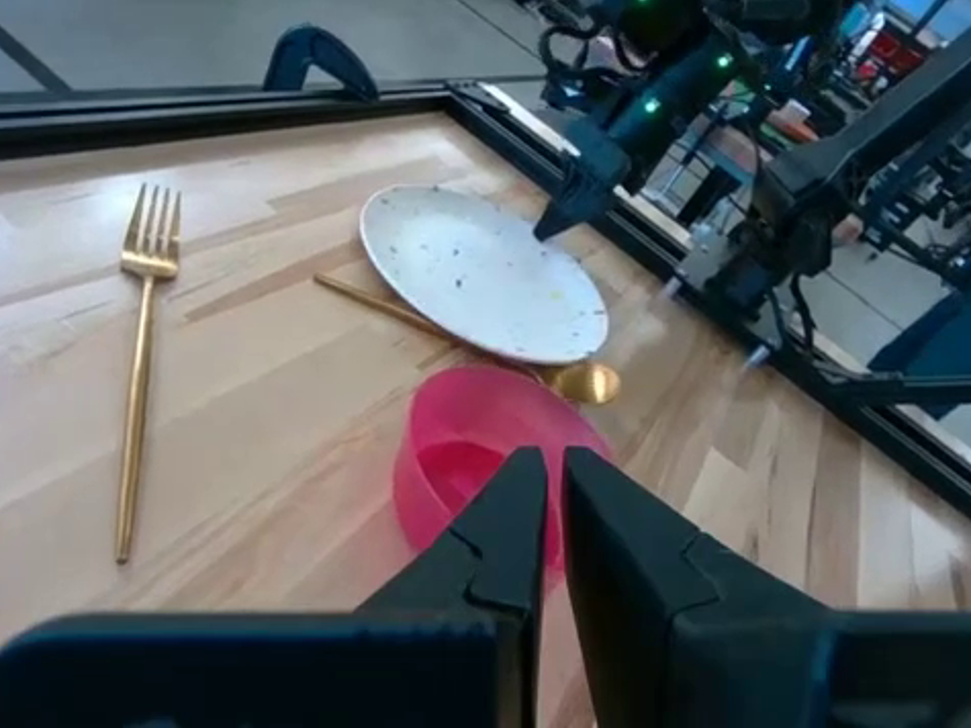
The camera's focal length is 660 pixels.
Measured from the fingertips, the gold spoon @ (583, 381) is 14 inches away.
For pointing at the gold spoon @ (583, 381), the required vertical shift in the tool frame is down.
